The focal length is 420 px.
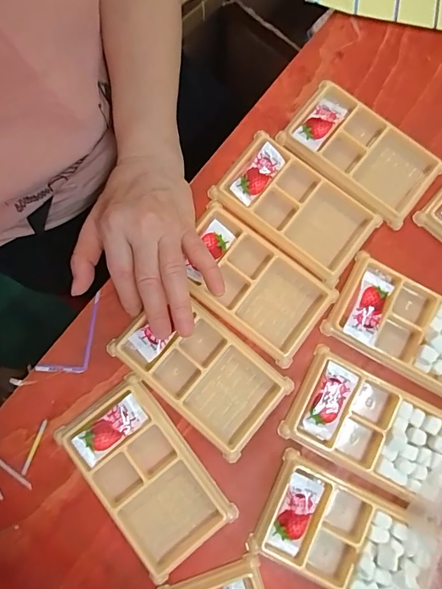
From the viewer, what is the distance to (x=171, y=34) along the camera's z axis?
1.140 ft

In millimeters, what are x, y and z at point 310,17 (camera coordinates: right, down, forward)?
(216, -675, 971)

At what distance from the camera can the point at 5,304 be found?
1.08 meters

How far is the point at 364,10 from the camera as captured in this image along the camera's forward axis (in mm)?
401

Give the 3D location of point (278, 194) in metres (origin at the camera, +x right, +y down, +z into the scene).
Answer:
(0.052, -0.092, 0.375)

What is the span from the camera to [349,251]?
36.8 centimetres

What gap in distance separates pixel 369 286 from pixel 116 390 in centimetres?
22.9

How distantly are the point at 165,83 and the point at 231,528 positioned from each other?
0.37m

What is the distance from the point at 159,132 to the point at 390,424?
311mm

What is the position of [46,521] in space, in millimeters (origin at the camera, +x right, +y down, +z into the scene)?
(-139, 178, 342)

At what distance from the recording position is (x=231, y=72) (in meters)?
0.81

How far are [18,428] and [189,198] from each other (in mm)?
236

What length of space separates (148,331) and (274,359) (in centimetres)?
10.9

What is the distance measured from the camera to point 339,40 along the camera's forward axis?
396 mm

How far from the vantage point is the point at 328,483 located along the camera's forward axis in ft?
1.13

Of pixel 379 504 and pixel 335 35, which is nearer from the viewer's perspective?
pixel 379 504

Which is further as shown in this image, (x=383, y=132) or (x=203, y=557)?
(x=383, y=132)

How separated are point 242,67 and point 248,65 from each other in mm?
14

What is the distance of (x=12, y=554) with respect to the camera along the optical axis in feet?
1.10

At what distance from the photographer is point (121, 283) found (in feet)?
1.07

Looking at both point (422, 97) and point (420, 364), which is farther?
point (422, 97)
